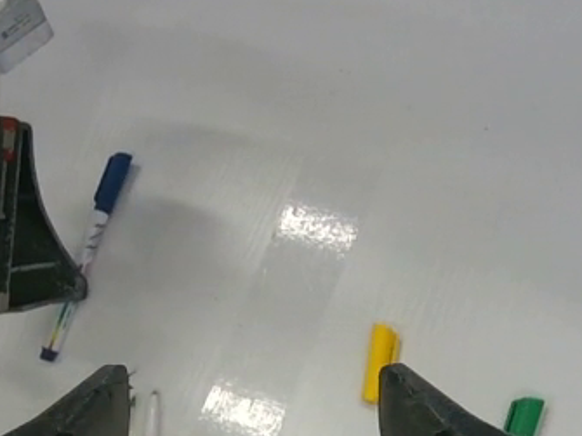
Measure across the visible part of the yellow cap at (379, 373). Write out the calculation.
Physical span ≈ 4.2 cm
Edge pixels: (375, 404), (387, 325)
Span in the image = √((387 - 375)² + (404 - 325)²) = 80 px
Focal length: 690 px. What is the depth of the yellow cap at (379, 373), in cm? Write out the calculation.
Depth = focal length · physical span / span in the image = 690 · 4.2 / 80 = 36.2 cm
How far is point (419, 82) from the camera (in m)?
0.405
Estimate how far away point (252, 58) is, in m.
0.444
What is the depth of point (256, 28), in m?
0.449
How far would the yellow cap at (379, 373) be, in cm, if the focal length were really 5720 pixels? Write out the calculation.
Depth = focal length · physical span / span in the image = 5720 · 4.2 / 80 = 300.3 cm
